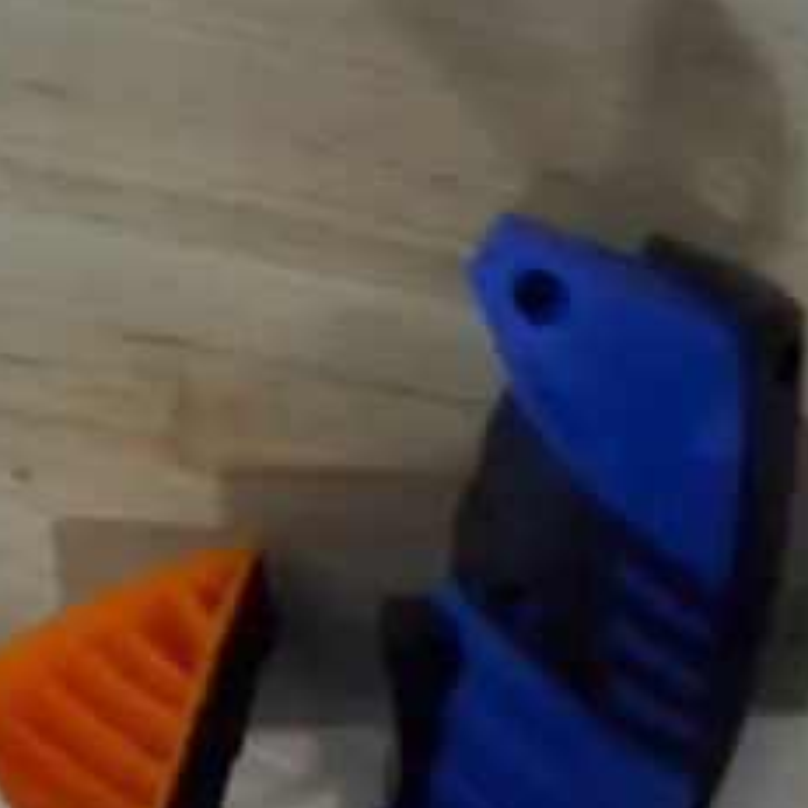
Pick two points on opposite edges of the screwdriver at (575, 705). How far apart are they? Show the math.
Physical size: about 5.2 cm
Endpoints: (389, 662), (736, 744)
Apparent size = sqrt((736 - 389)^2 + (744 - 662)^2) = 357 px
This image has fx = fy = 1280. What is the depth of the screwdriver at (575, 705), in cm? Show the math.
Depth = focal length * physical size / apparent size = 1280 * 5.2 / 357 = 18.6 cm
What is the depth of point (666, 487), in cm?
16.5
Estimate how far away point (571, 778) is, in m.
0.180
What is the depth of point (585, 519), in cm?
16.7
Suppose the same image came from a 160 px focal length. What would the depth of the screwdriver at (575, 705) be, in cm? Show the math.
Depth = focal length * physical size / apparent size = 160 * 5.2 / 357 = 2.3 cm
